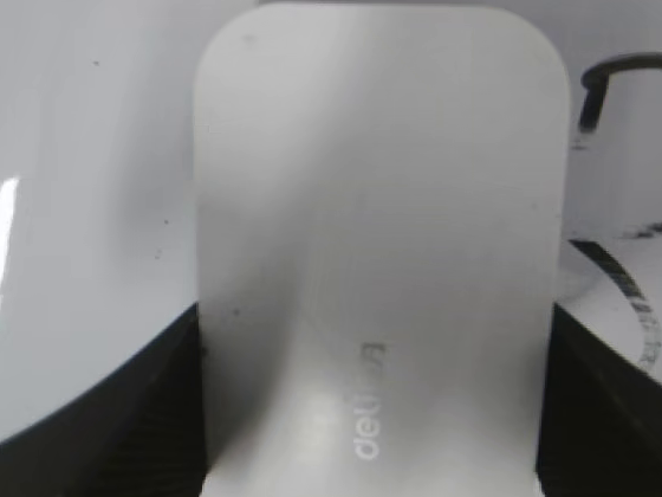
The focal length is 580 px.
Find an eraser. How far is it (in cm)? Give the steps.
Location: (372, 224)
Edges: (199, 262), (556, 262)
Size in pixels = 556 - 199 = 357 px
Real size: about 6.0 cm
Depth = focal length * real size / size in pixels = 580 * 6.0 / 357 = 9.7 cm
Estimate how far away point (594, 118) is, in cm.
12.7
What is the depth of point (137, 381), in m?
0.09
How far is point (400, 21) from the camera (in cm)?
9.2
